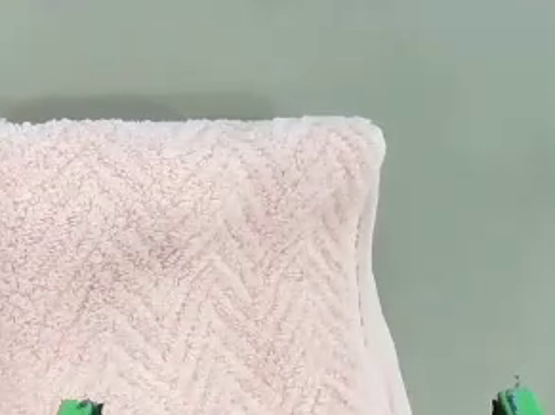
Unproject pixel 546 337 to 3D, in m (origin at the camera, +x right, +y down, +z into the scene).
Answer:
(0.201, 0.097, 0.483)

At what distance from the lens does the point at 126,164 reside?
25.6 cm

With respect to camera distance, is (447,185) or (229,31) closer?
(229,31)

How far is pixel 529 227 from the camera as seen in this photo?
0.492 m

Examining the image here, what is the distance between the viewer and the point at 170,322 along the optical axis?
0.861 feet

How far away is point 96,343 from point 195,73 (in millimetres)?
154

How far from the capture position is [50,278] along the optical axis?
24.3 cm

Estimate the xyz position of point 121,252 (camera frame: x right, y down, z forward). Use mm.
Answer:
(-59, 17, 257)

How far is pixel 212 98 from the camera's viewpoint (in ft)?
1.127

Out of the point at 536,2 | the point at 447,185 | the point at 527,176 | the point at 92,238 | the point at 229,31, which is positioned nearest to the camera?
the point at 92,238

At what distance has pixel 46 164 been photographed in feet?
0.788

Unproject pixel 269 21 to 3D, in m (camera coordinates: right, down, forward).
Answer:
(-0.005, -0.104, 0.375)

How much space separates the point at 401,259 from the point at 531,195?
0.159 metres

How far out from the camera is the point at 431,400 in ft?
1.308

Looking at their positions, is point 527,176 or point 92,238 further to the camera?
point 527,176

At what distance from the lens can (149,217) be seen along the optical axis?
26.2cm

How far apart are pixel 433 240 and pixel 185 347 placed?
211 mm

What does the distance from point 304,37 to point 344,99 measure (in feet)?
0.143

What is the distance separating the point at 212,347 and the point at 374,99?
0.668 ft

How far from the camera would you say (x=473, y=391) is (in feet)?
1.389

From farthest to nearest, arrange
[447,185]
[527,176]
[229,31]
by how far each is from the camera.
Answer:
[527,176]
[447,185]
[229,31]
